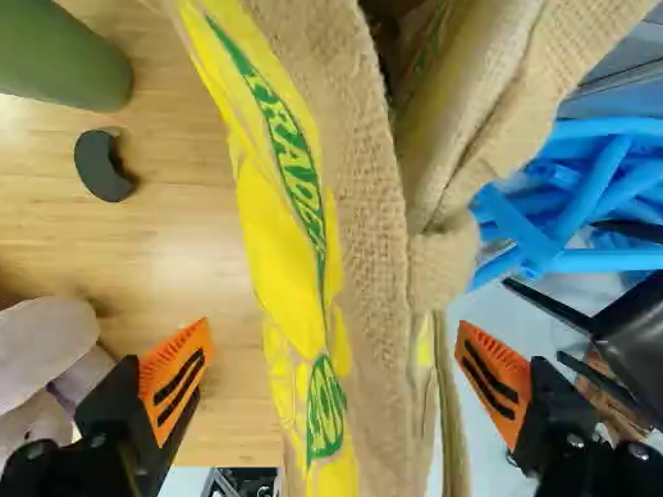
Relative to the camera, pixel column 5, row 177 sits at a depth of 13.4 in.
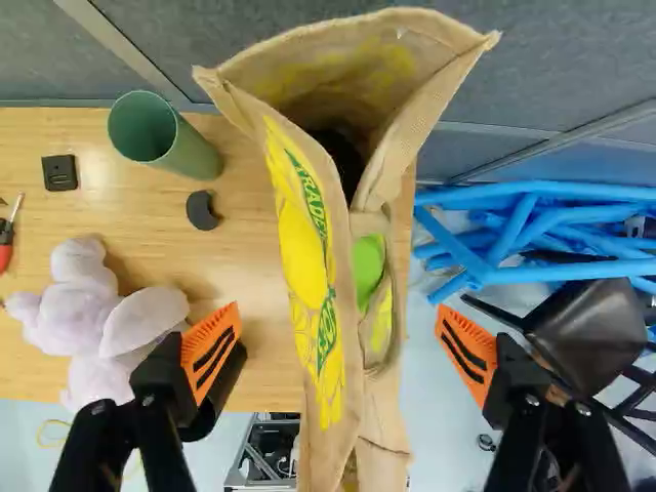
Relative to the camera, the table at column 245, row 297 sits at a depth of 19.7 in.
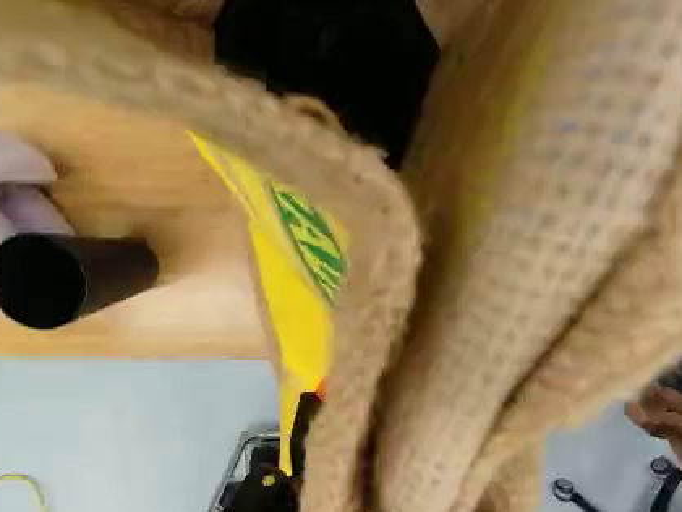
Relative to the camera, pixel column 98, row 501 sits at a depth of 48.7 in.
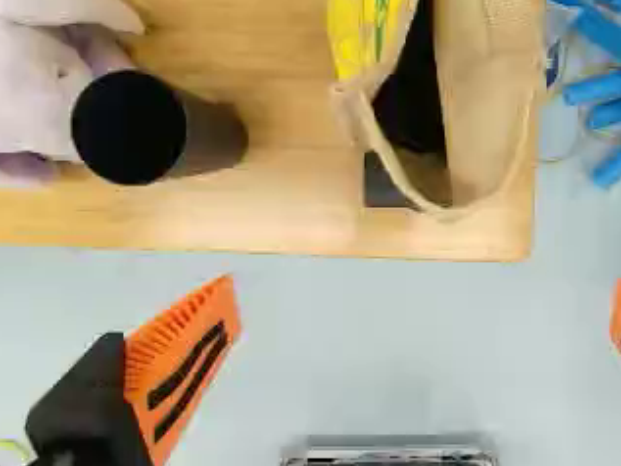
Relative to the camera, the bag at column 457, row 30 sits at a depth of 9.7 in.
